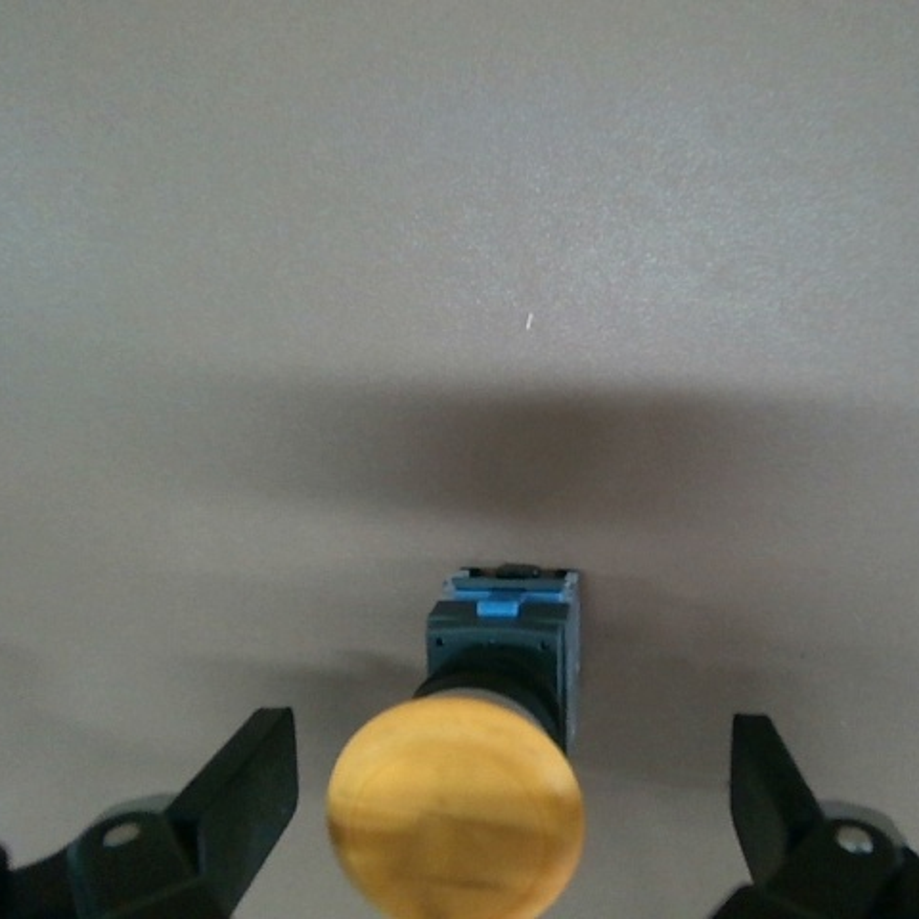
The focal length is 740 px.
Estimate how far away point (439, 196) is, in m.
0.169
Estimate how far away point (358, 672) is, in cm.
18.7
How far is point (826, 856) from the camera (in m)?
0.101
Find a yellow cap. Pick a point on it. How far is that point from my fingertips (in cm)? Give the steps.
Where the fingertips would meet: at (520, 732), depth: about 16.4 cm
Yellow cap: at (456, 822), depth: about 10.5 cm
Forward = object depth - fingertip depth = 10.5 - 16.4 = -5.9 cm
Right of the fingertips: about -0.5 cm
Down from the fingertips: about -0.8 cm
Total distance = sqrt(forward^2 + right^2 + down^2) = sqrt((-5.9)^2 + (-0.5)^2 + (-0.8)^2) = 6.0 cm
